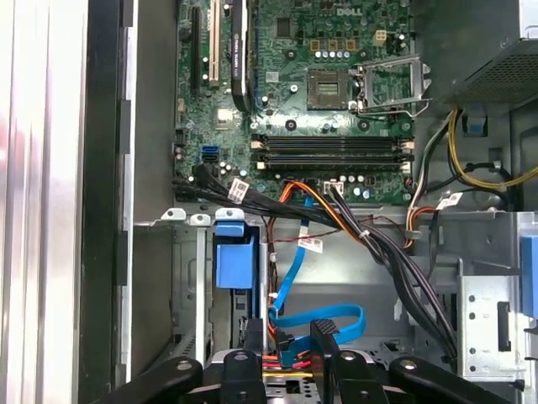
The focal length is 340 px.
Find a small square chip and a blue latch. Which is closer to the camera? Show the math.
Small square chip: at (328, 84), depth: about 34.5 cm
Blue latch: at (530, 241), depth: about 18.6 cm
Depths: 18.6 < 34.5
Closer: blue latch
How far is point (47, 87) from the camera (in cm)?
37.2
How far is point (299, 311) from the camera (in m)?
0.352
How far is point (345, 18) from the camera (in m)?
0.347
